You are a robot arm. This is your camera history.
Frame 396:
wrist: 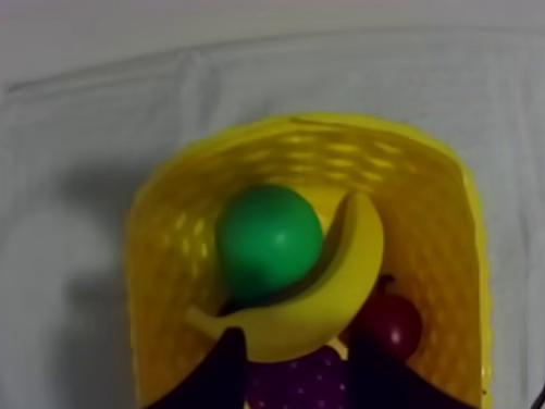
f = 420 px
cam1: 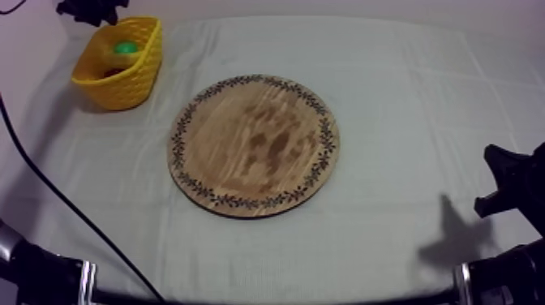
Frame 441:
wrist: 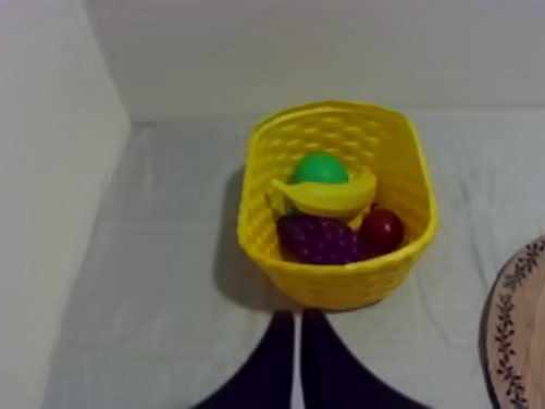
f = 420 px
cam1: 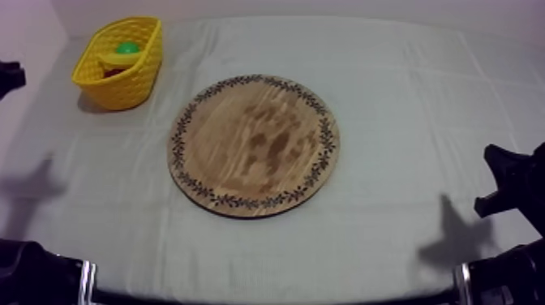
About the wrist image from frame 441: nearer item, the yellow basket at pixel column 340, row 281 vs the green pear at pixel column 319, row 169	yellow basket
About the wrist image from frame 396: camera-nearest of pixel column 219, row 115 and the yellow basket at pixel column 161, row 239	yellow basket at pixel column 161, row 239
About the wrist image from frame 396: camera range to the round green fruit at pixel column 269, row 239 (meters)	0.252
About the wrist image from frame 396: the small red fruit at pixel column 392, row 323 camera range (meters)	0.255
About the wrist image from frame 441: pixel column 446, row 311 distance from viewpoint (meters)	0.409
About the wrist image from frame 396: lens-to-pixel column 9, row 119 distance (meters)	0.391
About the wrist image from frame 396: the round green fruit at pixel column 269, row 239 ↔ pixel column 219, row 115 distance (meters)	0.152
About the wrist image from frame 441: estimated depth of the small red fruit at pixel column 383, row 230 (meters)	0.453
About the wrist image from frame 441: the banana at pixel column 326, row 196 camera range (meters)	0.445
